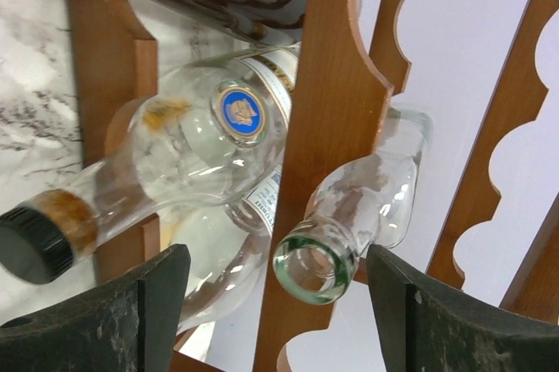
Query: Would light from a torch held at the wine bottle near column 199, row 151 have to travel left or right across the picture to reach the black cap near column 30, row 245?
Result: left
Query: Nudge the wine bottle near column 199, row 151 a little leftward in the picture: are the black cap near column 30, row 245 and the wine bottle near column 199, row 151 then closer together or further apart?
Result: closer together
